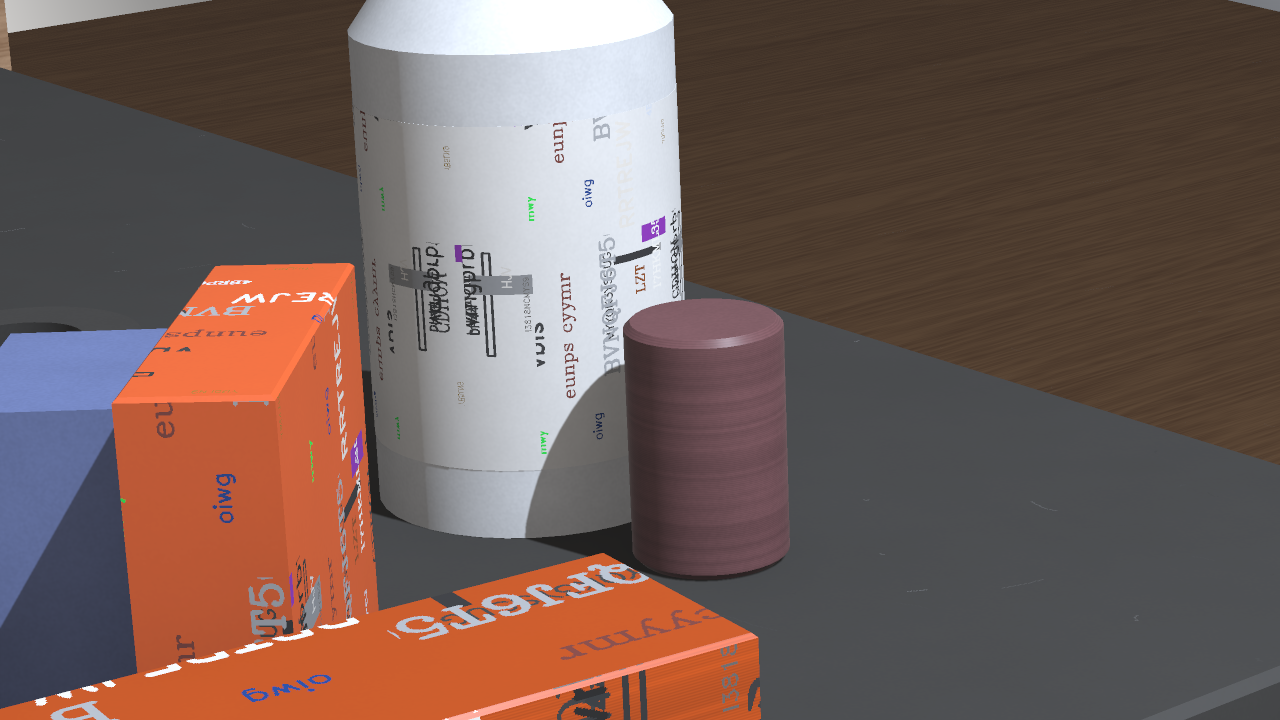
Tell me how far into the scene the cylinder at (x=707, y=438) sits, measured from the camera. Report lengths in centimetres.

~60.1 centimeters

Tell me how far into the scene the point at (x=1055, y=443) sits, measured from the camera. Report lengths in centimetres.

~68.3 centimeters

Tell me how far into the scene the box at (x=247, y=465) sits, measured from the camera. Report lengths in centimetres.

~49.2 centimeters

Tell me how far into the scene the point at (x=384, y=655) sits, measured from the camera. Report lengths in centimetres.

~47.8 centimeters

